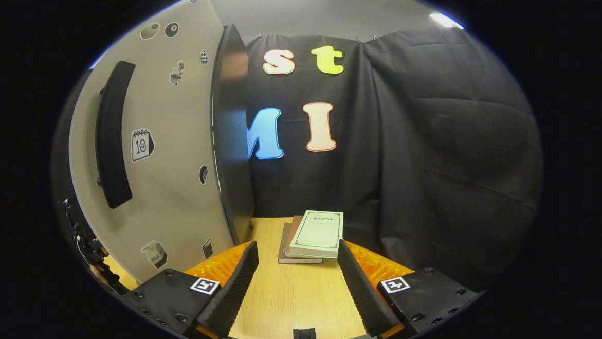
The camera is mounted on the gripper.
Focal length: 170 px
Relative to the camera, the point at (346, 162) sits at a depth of 82.7 centimeters.
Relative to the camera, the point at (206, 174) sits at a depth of 30.9 centimeters.
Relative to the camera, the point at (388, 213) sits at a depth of 68.9 centimeters.
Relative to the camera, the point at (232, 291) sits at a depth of 6.3 centimeters.
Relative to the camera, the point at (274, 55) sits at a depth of 73.1 centimeters.
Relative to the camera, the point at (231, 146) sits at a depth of 43.5 centimeters.
